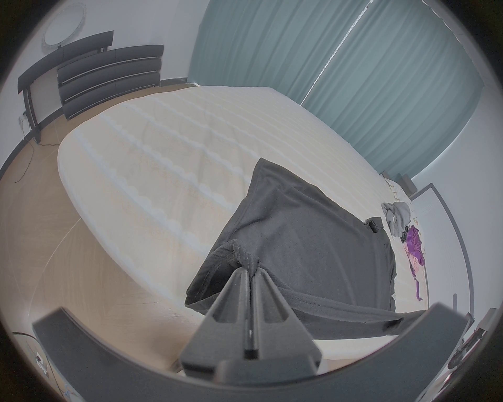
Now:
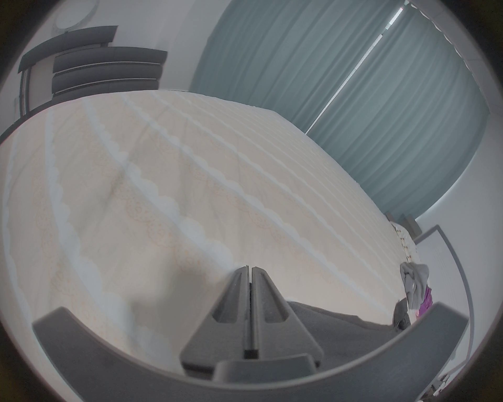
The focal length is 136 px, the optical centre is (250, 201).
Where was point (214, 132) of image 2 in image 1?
[236, 112]
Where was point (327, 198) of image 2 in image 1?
[306, 145]
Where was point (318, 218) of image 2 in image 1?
[296, 151]
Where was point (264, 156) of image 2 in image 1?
[264, 123]
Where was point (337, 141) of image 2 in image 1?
[330, 108]
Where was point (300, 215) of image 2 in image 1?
[284, 148]
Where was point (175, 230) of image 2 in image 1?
[237, 145]
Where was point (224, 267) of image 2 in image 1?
[254, 156]
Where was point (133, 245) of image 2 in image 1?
[226, 148]
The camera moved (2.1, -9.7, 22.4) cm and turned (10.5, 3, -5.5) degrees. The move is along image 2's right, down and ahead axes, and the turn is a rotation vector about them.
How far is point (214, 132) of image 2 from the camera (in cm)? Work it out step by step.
In image 1: (236, 112)
Lens distortion: too large to triangulate
Depth by eye ≈ 22.6 cm
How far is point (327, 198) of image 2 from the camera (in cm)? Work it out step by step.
In image 1: (306, 145)
Lens distortion: too large to triangulate
Depth by eye ≈ 29.5 cm
